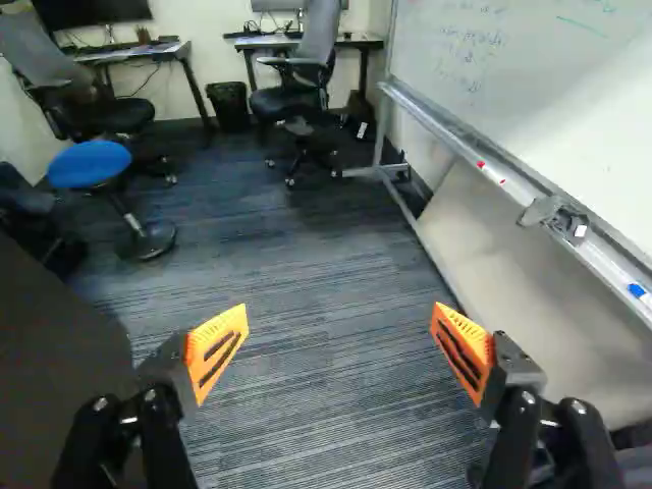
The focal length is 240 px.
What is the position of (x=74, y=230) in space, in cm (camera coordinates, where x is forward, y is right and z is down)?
(152.2, -167.7, -15.6)

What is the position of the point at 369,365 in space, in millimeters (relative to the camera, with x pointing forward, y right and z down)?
(1010, 139, 459)

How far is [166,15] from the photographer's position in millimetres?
1982

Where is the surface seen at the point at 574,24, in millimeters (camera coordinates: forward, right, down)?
(504, 528, -510)

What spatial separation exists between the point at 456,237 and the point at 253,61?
2.54 meters

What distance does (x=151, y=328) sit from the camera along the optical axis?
110.5 cm

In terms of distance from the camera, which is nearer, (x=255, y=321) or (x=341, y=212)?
(x=255, y=321)

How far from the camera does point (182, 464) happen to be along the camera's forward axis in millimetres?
78

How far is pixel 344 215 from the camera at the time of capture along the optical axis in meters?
1.66

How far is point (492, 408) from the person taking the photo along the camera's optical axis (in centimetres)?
11.2

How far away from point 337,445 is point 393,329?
49.7 cm

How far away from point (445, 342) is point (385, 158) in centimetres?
221.3

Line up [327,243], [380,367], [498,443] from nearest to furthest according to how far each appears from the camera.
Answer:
[498,443], [380,367], [327,243]

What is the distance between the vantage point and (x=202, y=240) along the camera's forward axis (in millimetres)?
1481

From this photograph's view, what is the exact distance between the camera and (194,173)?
199.3 centimetres

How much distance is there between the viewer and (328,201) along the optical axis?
175.4 cm

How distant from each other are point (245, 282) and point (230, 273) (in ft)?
0.36

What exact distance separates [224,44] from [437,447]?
3.25m

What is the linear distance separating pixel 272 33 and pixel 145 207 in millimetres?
1901

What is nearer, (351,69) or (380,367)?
(380,367)

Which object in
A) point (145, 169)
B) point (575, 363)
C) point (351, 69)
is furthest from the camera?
point (351, 69)

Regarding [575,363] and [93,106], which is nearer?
[575,363]

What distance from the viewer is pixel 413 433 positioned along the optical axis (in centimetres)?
85.4
